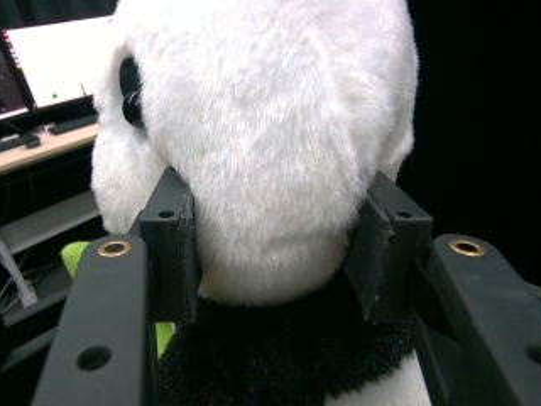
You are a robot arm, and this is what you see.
the spot at pixel x=291, y=146/the spot at pixel x=58, y=246 farther from lens	spot at pixel x=58, y=246
range to the spot at pixel x=109, y=251 (meters)	0.074
the spot at pixel x=75, y=141 depth estimate (meters)	1.388
depth at the spot at pixel x=27, y=34 (meters)	1.529
Euclidean distance the spot at pixel x=27, y=34 to the spot at pixel x=109, y=251 (meters)	1.937
depth reading for the spot at pixel x=100, y=364 (meters)	0.051
